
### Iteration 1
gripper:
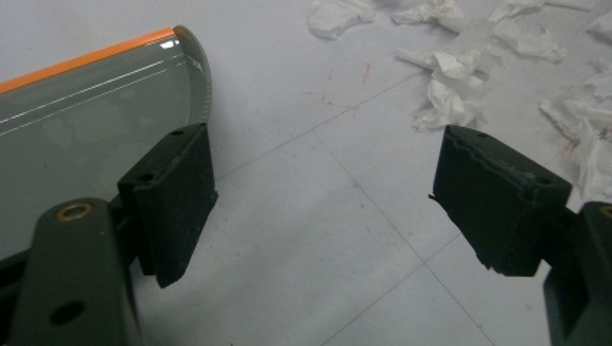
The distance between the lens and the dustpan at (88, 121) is 17.7 cm.
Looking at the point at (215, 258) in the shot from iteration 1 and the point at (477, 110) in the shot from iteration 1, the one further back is the point at (477, 110) in the shot from iteration 1.

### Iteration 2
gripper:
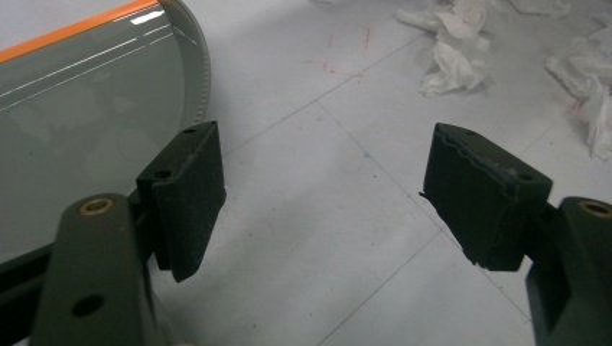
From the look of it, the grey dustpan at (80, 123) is 15.8 cm from the camera.

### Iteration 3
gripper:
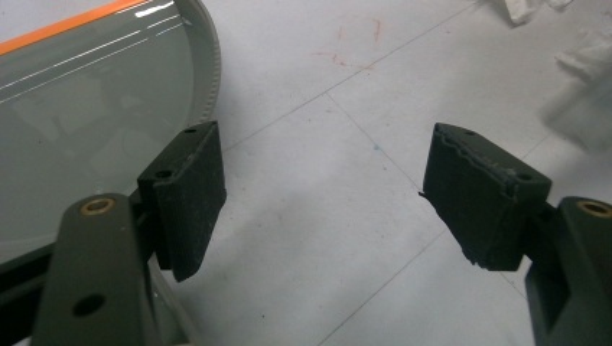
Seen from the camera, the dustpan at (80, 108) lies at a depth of 15.8 cm.
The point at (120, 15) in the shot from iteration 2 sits 18.7 cm from the camera.
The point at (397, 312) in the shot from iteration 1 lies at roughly 13.6 cm from the camera.
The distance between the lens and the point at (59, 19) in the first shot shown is 22.1 cm.
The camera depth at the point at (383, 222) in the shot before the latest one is 14.6 cm.
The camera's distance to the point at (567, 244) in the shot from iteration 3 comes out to 6.3 cm.
